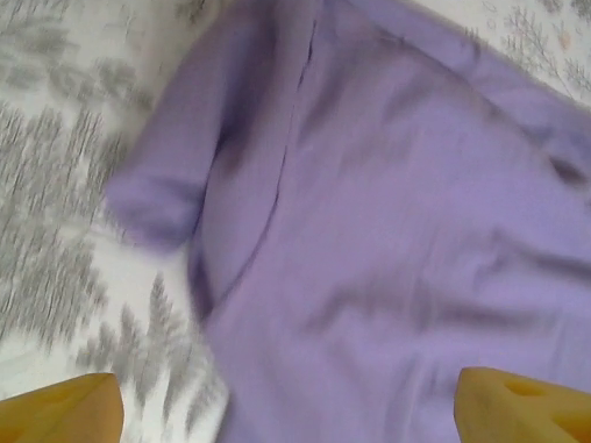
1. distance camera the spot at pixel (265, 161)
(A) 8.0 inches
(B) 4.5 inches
(A)
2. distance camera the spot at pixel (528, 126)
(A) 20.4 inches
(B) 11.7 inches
(B)
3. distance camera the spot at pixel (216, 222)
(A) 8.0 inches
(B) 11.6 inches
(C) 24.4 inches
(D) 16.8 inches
(A)
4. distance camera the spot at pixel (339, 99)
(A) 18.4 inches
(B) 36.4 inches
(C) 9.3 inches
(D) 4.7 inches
(C)
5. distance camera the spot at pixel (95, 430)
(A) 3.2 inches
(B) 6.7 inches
(A)
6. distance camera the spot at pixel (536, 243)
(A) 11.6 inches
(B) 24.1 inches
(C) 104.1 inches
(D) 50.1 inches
(A)
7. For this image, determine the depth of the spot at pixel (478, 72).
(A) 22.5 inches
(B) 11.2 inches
(B)
